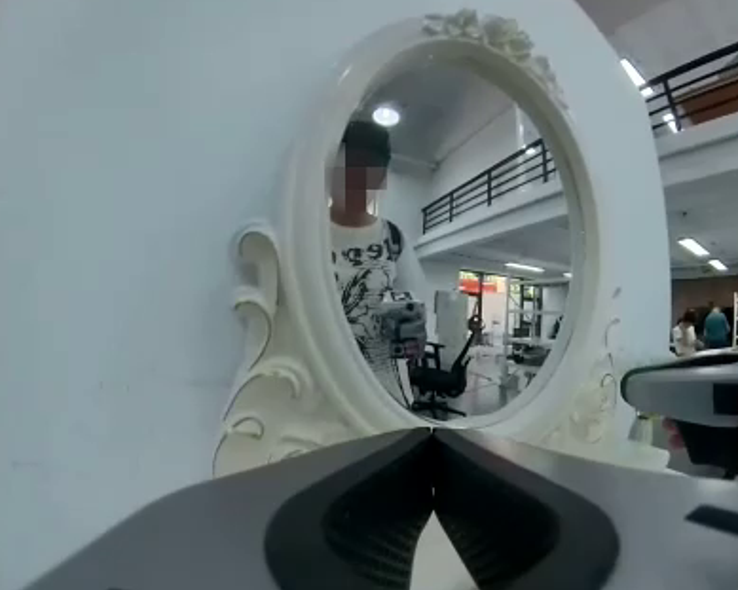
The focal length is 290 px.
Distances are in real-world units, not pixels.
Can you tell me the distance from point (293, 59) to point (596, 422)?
75.0cm

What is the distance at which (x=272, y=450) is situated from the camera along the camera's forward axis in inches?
10.40

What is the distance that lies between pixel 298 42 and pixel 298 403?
0.424 meters

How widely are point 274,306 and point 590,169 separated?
0.558 meters

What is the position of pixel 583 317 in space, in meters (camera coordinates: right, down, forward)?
(0.368, 0.042, 0.408)

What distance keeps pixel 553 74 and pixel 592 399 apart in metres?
0.604

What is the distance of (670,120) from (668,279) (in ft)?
8.797

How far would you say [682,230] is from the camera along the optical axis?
258.8 cm

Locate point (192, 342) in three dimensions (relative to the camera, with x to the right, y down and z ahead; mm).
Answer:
(-191, 50, 297)

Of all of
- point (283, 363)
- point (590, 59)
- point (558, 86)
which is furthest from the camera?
point (590, 59)

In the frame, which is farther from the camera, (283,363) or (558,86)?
(558,86)

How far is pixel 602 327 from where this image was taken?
0.405 m

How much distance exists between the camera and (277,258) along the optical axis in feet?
0.866

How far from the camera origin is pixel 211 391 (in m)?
0.302

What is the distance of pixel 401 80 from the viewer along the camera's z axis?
326 millimetres

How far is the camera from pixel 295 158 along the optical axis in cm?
26.8

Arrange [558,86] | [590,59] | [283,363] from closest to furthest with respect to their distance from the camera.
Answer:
[283,363], [558,86], [590,59]

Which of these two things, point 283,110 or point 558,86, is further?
point 558,86

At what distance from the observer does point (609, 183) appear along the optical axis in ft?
1.521

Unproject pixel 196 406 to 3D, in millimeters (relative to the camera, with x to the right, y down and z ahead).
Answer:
(-194, 121, 297)

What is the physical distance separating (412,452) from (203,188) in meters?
0.326

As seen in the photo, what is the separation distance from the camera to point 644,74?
2318 mm
